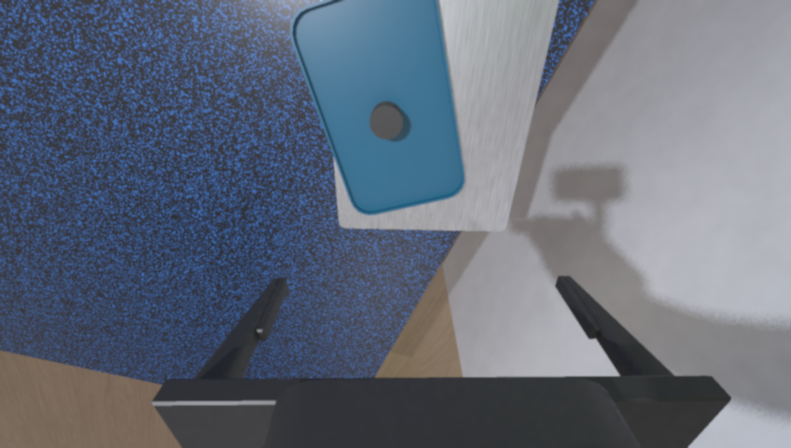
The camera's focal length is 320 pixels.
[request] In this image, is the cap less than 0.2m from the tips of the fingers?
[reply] no
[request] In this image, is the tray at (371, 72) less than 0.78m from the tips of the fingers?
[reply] yes
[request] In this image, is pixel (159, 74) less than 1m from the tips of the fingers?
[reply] yes
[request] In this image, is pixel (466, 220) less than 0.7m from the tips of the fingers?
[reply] yes
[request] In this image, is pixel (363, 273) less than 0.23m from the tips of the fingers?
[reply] no
